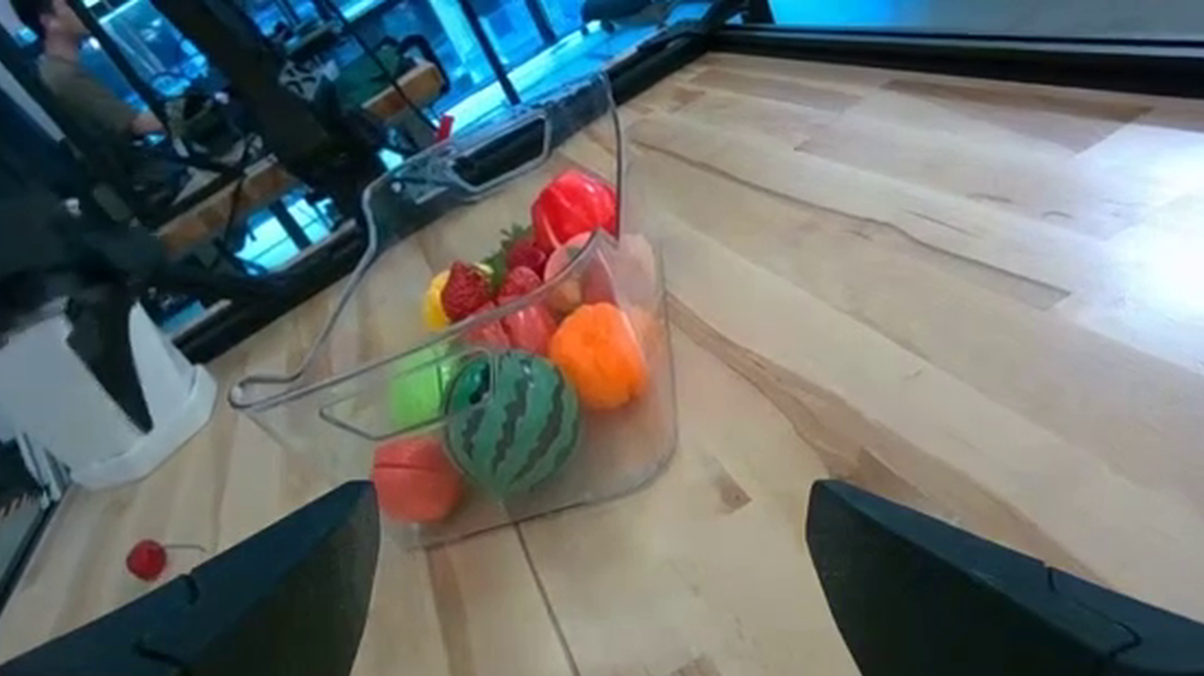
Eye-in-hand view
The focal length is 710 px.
Input: Depth reading at the striped green ball?
Output: 11.3 inches
Input: Would a ruler show the striped green ball as wider than 4 inches? Answer yes or no.
Output: No
